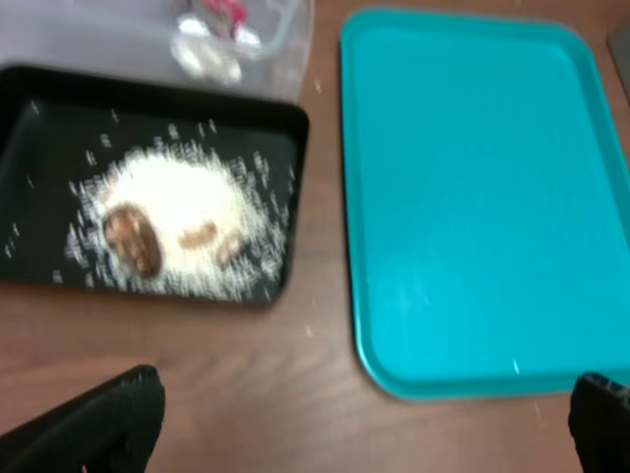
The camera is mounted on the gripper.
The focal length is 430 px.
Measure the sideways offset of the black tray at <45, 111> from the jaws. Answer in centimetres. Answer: Probably 29.3 cm left.
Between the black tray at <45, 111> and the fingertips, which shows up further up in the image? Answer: In the image, the black tray at <45, 111> appears further up.
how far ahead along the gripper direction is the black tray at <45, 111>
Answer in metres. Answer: 0.323 m more.
